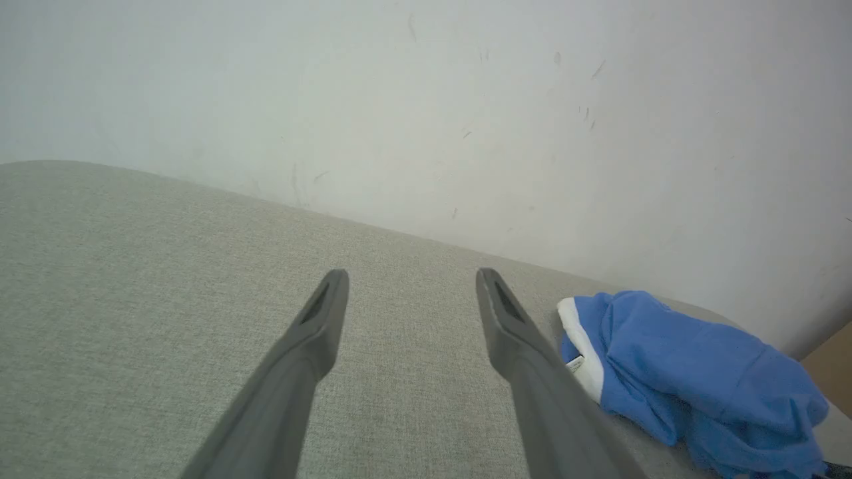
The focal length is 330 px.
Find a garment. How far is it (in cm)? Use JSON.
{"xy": [675, 371], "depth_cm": 20.5}
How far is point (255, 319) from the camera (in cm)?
22.4
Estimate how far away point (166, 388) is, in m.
0.168
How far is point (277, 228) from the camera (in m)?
0.339
